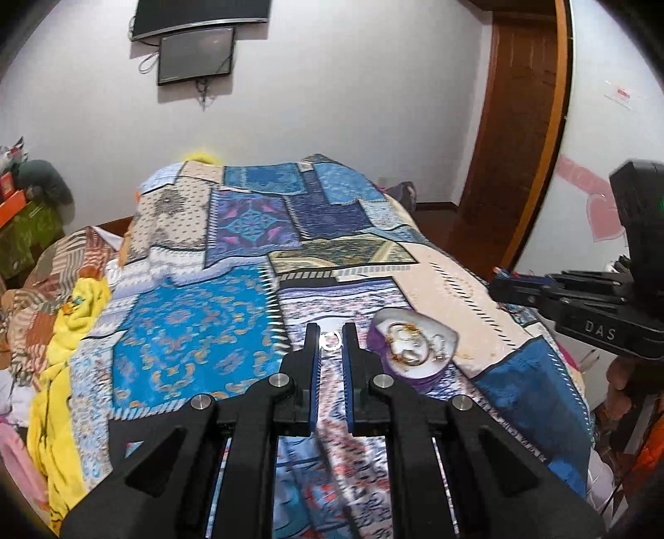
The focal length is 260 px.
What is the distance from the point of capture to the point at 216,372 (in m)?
0.215

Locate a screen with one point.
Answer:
(194,54)

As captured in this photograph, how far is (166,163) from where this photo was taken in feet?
3.582

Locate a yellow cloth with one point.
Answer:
(79, 314)

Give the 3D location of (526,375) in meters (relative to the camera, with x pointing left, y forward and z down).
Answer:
(-0.228, 0.215, 0.127)

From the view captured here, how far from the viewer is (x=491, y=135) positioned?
5.009ft

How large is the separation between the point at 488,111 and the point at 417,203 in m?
1.041

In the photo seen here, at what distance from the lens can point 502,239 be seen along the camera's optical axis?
1.637 meters

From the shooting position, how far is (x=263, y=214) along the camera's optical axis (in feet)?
1.864

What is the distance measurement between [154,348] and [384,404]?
10.26 inches

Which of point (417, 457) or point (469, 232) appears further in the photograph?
point (469, 232)

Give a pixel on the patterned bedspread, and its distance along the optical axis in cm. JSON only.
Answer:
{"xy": [199, 331], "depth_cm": 24.9}

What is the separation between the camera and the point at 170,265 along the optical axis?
0.403 meters

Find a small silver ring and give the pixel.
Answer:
[330,340]

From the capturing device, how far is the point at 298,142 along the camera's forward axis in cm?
134.7

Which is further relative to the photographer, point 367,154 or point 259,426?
point 367,154

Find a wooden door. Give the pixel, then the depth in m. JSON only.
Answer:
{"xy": [518, 145], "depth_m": 1.316}

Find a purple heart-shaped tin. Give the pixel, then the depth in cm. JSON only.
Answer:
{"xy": [415, 353], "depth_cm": 23.4}

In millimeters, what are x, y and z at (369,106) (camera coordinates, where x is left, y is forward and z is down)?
(-226, 1344, -998)

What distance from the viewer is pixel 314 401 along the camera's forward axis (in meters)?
0.075

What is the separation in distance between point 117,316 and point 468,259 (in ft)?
6.094

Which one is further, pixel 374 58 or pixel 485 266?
pixel 485 266

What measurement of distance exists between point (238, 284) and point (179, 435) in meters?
0.316
